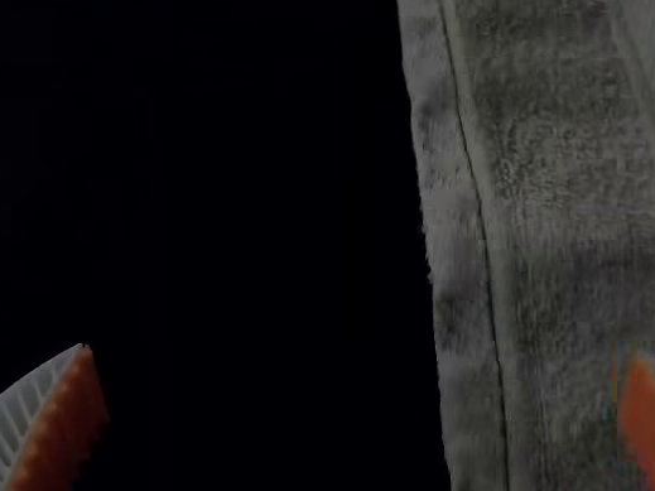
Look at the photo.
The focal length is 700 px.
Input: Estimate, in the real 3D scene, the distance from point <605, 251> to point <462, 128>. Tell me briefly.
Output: Looks like 2in.
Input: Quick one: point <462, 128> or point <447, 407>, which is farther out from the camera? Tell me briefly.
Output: Farther: point <462, 128>
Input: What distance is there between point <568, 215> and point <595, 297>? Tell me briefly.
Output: Straight line: 1in.
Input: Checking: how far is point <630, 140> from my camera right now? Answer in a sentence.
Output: It's roughly 7in from the lens.
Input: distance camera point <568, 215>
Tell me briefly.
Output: 7in or so.
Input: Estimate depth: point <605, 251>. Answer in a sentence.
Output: Point <605, 251> sits about 7in away.
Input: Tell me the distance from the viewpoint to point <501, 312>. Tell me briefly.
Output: 7in from the camera.
